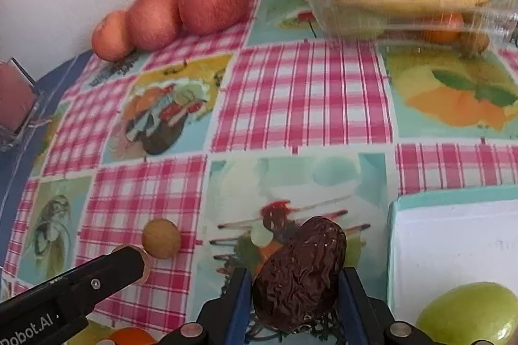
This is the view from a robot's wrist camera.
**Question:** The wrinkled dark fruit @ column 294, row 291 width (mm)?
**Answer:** 35

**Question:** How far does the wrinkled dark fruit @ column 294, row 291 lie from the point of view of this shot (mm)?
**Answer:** 112

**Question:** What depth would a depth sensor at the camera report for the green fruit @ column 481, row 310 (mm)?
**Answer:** 93

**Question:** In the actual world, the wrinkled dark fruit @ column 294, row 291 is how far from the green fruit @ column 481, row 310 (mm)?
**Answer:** 78

